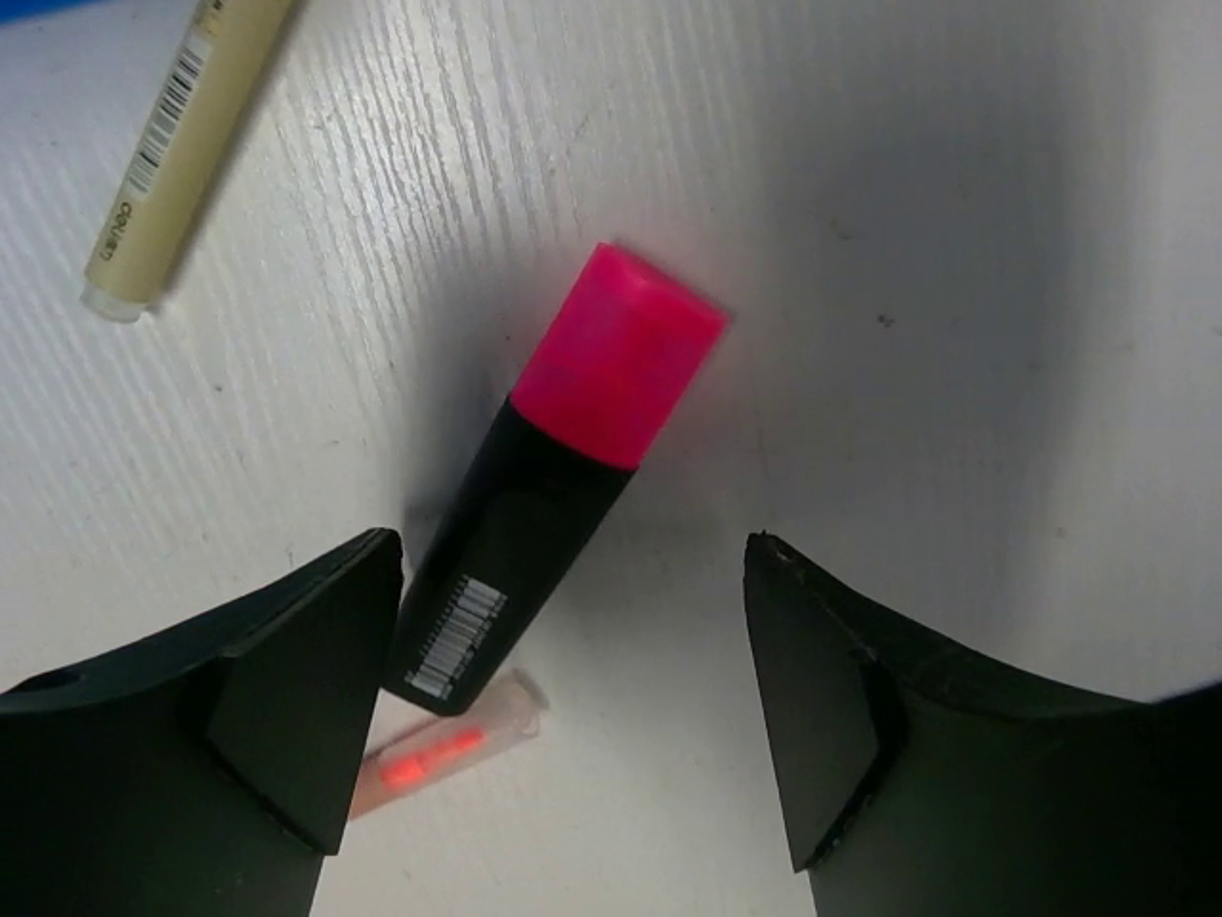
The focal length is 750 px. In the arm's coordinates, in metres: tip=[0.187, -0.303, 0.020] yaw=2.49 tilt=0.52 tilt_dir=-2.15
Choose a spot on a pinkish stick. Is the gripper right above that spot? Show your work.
Pinkish stick: pixel (443, 738)
Spot straight below the gripper: (569, 550)
Gap right in the picture ≈ -0.030 m
Gap up in the picture ≈ -0.053 m
Picture right, in the arm's axes = (cos(yaw), sin(yaw)) = (cos(2.49), sin(2.49)) = (-0.795, 0.606)
Picture up, in the arm's axes = (-sin(yaw), cos(yaw)) = (-0.606, -0.795)
Move = gap right × picture right + gap up × picture up = -0.030 × (-0.795, 0.606) + (-0.053) × (-0.606, -0.795) = (0.056, 0.024) m
Target = tip + move = (0.187, -0.303) + (0.056, 0.024) = (0.243, -0.279) m
Distance to move = √(0.056² + 0.024²) = 0.061 m
Lined up (within 0.02 m)? 0.061 ≥ 0.02, so no
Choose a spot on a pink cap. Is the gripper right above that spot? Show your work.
Pink cap: pixel (621, 358)
Spot straight below the gripper: (569, 550)
Gap right in the picture ≈ 0.010 m
Gap up in the picture ≈ 0.039 m
Picture right, in the arm's axes = (cos(yaw), sin(yaw)) = (cos(2.49), sin(2.49)) = (-0.795, 0.606)
Picture up, in the arm's axes = (-sin(yaw), cos(yaw)) = (-0.606, -0.795)
Move = gap right × picture right + gap up × picture up = 0.010 × (-0.795, 0.606) + 0.039 × (-0.606, -0.795) = (-0.032, -0.025) m
Target = tip + move = (0.187, -0.303) + (-0.032, -0.025) = (0.155, -0.328) m
Distance to move = √((-0.032)² + (-0.025)²) = 0.041 m
Lined up (within 0.02 m)? 0.041 ≥ 0.02, so no
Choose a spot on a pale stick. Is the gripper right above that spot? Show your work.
Pale stick: pixel (188, 140)
Spot straight below the gripper: (569, 550)
Gap right in the picture ≈ -0.063 m
Gap up in the picture ≈ 0.075 m
Picture right, in the arm's axes = (cos(yaw), sin(yaw)) = (cos(2.49), sin(2.49)) = (-0.795, 0.606)
Picture up, in the arm's axes = (-sin(yaw), cos(yaw)) = (-0.606, -0.795)
Move = gap right × picture right + gap up × picture up = -0.063 × (-0.795, 0.606) + 0.075 × (-0.606, -0.795) = (0.005, -0.098) m
Target = tip + move = (0.187, -0.303) + (0.005, -0.098) = (0.192, -0.401) m
Distance to move = √(0.005² + (-0.098)²) = 0.098 m
Lined up (within 0.02 m)? 0.098 ≥ 0.02, so no
